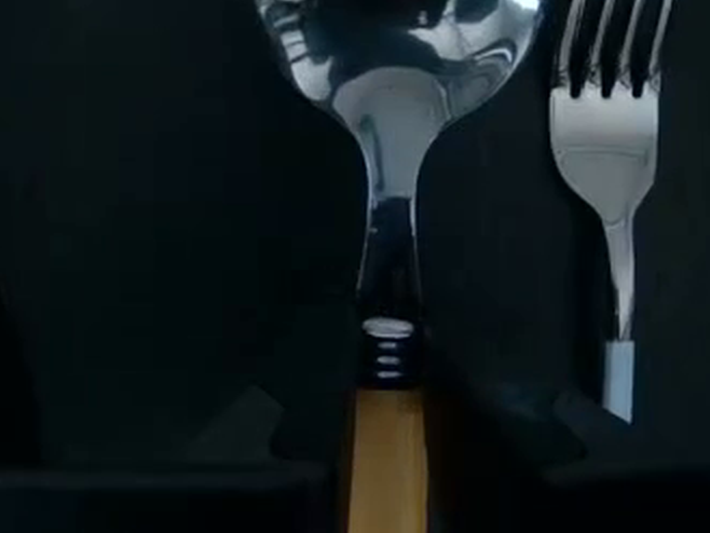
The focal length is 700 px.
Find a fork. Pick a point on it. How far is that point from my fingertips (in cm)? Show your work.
Where the fingertips would meet: at (396, 339), depth ≈ 11.0 cm
Fork: at (601, 115), depth ≈ 12.4 cm
Forward = object depth - fingertip depth = 12.4 - 11.0 = 1.4 cm
Right of the fingertips ≈ 3.8 cm
Down from the fingertips ≈ -3.7 cm
Straight-line distance = √(forward² + right² + down²) = √(1.4² + 3.8² + (-3.7)²) = 5.5 cm
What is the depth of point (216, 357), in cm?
12.0
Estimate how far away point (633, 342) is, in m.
0.129
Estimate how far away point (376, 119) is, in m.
0.092
